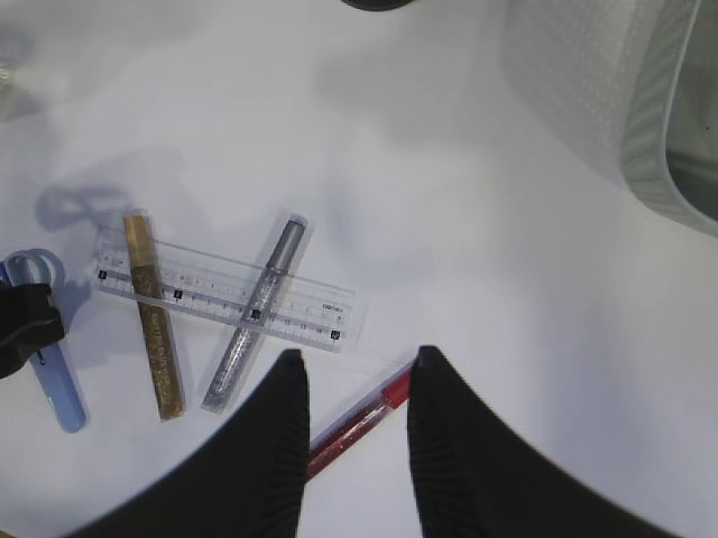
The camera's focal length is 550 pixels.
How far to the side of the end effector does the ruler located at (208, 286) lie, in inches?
left 3.5
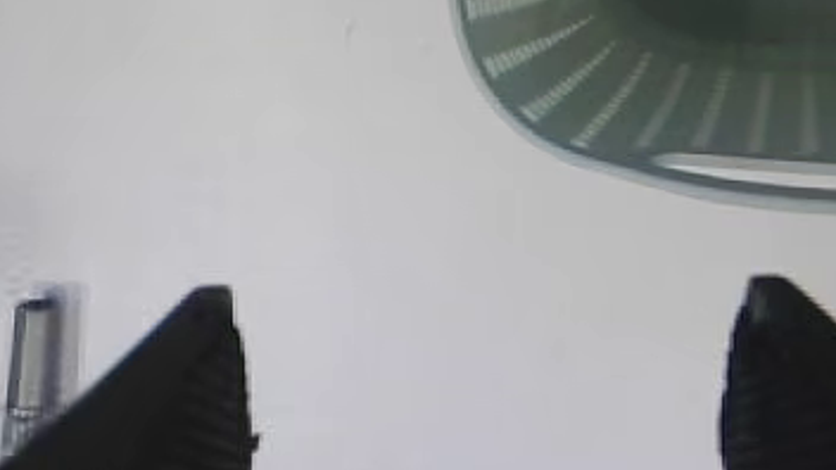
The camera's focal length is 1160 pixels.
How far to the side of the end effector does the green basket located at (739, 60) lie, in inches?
right 2.7
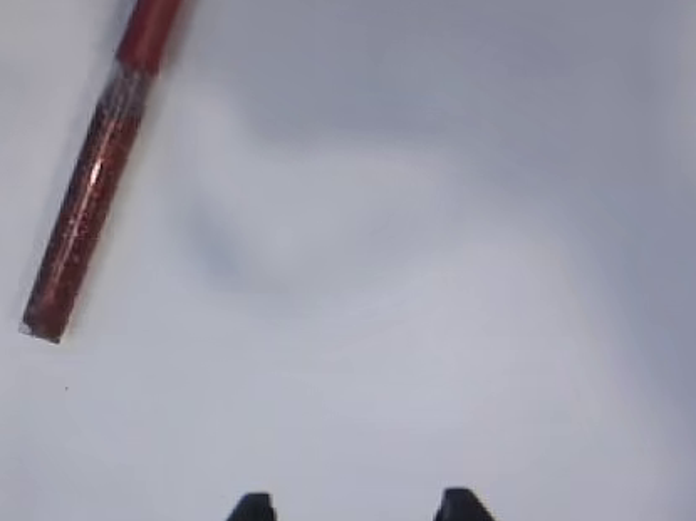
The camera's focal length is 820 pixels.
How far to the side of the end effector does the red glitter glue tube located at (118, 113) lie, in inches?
left 2.8
